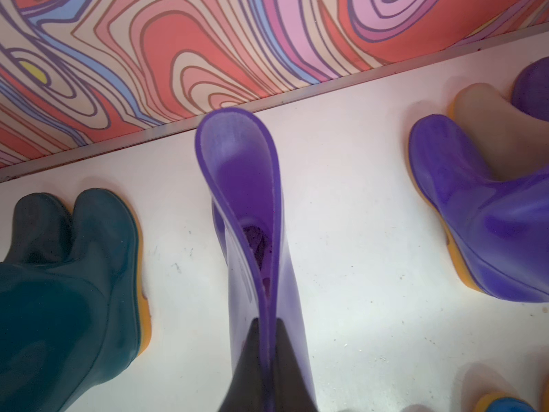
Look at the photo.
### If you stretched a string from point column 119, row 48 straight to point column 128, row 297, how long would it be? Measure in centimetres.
About 30.0 cm

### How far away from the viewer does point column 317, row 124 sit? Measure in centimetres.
About 39.0 cm

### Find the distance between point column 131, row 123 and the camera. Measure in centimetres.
About 39.0 cm

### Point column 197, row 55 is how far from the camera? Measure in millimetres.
About 315 mm

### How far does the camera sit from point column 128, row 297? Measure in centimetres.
About 30.0 cm

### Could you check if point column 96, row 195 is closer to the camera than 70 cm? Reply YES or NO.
YES

